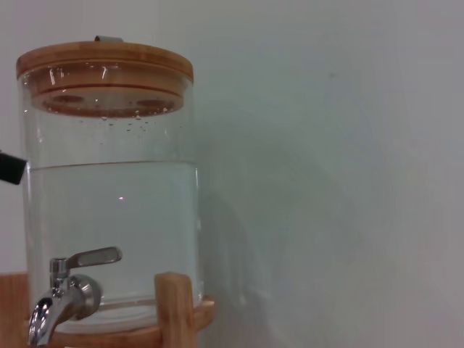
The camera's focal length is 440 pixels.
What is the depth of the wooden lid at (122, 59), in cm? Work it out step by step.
Actual size ≈ 13.6 cm
Edge pixels: (19, 58), (189, 61)
Size in pixels = √((189 − 19)² + (61 − 58)²) = 170 px
Distance from the camera = focal length × actual size / size in pixels = 440 × 13.6 / 170 = 35.2 cm
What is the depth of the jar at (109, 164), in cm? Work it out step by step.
Actual size ≈ 22.1 cm
Edge pixels: (103, 41), (119, 330)
Size in pixels = √((119 − 103)² + (330 − 41)²) = 289 px
Distance from the camera = focal length × actual size / size in pixels = 440 × 22.1 / 289 = 33.6 cm
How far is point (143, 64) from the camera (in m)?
0.35
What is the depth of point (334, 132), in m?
0.43
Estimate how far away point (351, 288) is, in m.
0.42
